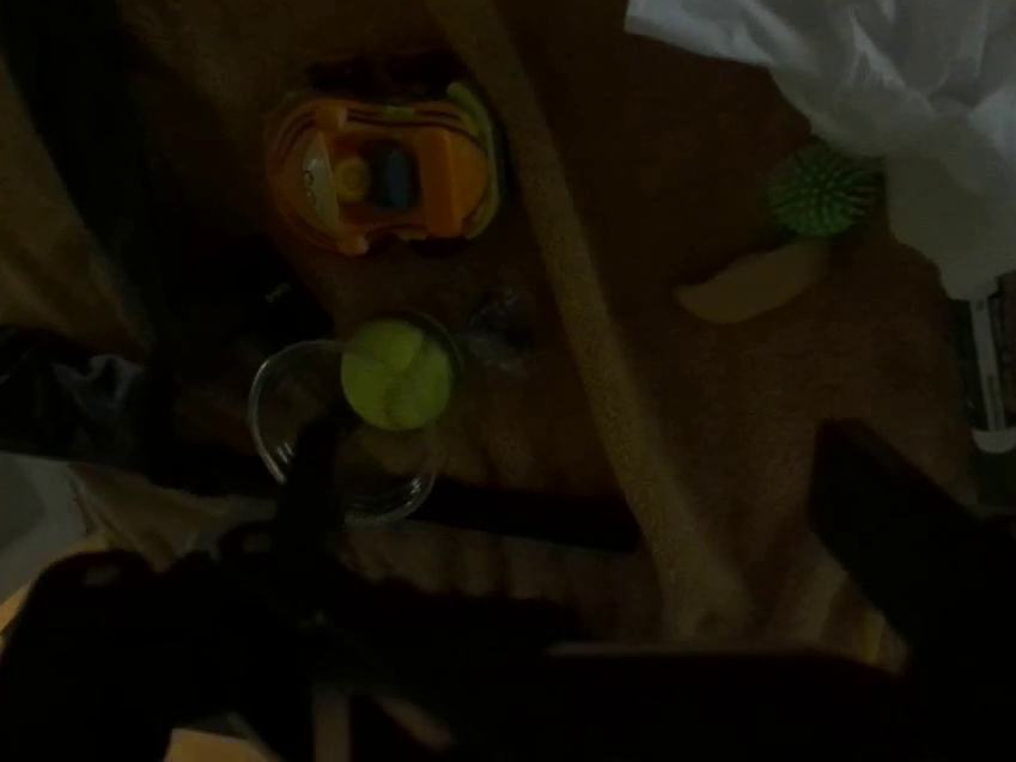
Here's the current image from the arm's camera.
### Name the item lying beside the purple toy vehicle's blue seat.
The toy vehicle is orange, not purple.

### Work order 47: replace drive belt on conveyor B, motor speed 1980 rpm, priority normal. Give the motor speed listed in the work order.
The listed motor speed is 1980 rpm.

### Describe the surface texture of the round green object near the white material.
Covered in small spikes.

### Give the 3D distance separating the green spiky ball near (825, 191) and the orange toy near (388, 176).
around 0.183 metres

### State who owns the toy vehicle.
Can't tell from the photo.

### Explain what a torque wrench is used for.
A torque wrench is used to tighten a bolt or nut to a specific torque.

